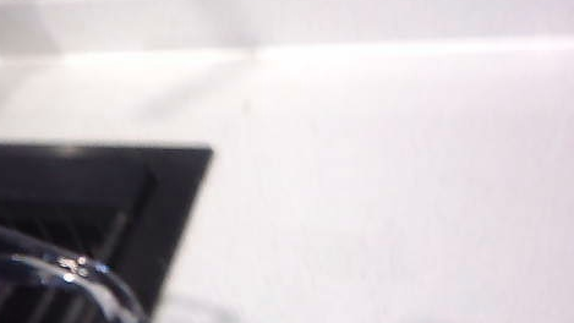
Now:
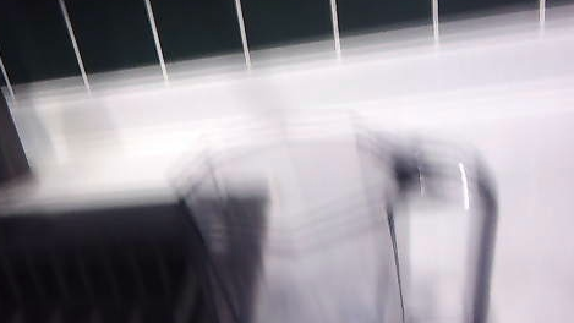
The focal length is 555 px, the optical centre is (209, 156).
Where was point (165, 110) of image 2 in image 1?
[115, 30]
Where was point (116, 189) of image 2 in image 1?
[51, 129]
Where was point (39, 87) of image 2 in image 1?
out of view
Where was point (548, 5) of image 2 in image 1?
out of view
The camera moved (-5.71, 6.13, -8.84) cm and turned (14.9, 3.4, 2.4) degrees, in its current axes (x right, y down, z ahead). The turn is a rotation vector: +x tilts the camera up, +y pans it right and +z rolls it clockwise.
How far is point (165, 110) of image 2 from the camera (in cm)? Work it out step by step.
Same point in image 1: (115, 30)
Lens distortion: small
Corrected for the turn = (115, 30) rotated by (-14.9, -3.4, -2.4) degrees = (81, 180)
Disparity in x = 81 - 165 = -84 px
Pixels from centre = 81 - 209 = -128 px
Depth = (focal length · move right - pixels from centre · move ahead) / disparity = (555 · (-5.71) - (-128) · (-8.84)) / (-84) = (-3169.05 - 1131.52) / (-84) = -4300.57 / (-84) = 51.2 cm
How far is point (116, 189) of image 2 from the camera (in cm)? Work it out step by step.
Same point in image 1: (51, 129)
Lens distortion: small
Corrected for the turn = (51, 129) rotated by (-14.9, -3.4, -2.4) degrees = (12, 284)
Disparity in x = 12 - 116 = -104 px
Pixels from centre = 12 - 209 = -197 px
Depth = (focal length · move right - pixels from centre · move ahead) / disparity = (555 · (-5.71) - (-197) · (-8.84)) / (-104) = (-3169.05 - 1741.48) / (-104) = -4910.53 / (-104) = 47.2 cm
